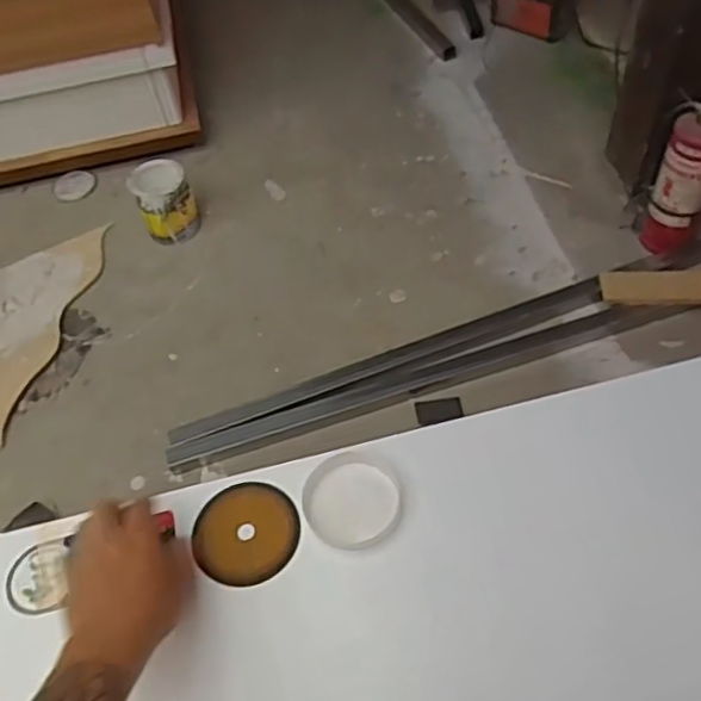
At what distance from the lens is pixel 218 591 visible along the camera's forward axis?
0.623 m

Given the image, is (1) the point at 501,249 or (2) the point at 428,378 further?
(1) the point at 501,249

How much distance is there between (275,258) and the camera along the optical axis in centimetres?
204.0

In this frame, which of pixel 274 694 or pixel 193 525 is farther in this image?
pixel 193 525

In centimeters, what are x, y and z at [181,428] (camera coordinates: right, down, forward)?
(-41.8, 19.4, 176.4)

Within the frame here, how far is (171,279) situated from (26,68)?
850 millimetres

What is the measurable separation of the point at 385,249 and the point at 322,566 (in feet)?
4.869

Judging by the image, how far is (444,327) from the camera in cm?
193.7

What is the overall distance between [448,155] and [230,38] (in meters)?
1.031

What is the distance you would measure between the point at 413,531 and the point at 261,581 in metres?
0.145

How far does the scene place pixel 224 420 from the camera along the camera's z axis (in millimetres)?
1799

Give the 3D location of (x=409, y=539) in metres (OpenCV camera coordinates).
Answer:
(0.054, 0.174, 0.655)

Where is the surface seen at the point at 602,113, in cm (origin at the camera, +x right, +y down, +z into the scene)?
(78.9, -74.0, 222.4)

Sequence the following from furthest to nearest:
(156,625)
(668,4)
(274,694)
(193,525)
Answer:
(668,4), (193,525), (274,694), (156,625)

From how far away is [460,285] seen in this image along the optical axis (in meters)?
1.974

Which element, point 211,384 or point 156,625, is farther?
point 211,384

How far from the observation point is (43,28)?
2.088 meters

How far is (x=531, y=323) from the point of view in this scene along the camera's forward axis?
6.300 ft

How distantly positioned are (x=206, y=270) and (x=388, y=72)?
0.979 m

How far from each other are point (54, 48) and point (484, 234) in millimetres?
1414

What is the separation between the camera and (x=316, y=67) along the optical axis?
2.539m

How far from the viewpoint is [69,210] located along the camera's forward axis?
231.9 cm

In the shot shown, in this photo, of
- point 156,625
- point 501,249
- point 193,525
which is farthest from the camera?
point 501,249
